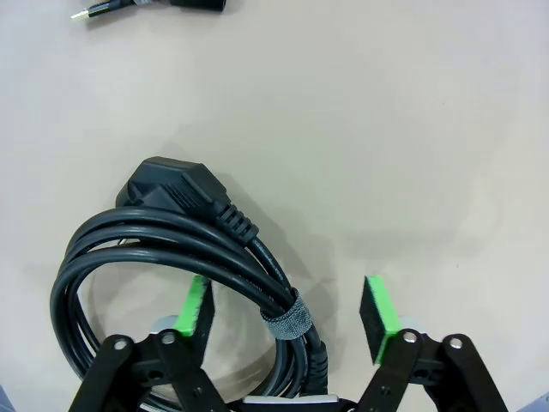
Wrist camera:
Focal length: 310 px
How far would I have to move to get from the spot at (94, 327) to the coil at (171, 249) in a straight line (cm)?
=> 10.7 cm.
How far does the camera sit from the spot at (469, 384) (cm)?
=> 6.9 cm.
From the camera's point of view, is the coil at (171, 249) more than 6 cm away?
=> Yes.
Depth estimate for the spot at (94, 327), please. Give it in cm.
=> 16.8 cm.
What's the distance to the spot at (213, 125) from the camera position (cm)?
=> 15.5 cm.
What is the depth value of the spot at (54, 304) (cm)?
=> 13.1 cm.
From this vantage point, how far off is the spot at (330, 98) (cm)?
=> 15.5 cm.
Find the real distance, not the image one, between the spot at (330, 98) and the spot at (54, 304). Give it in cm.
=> 18.5 cm.
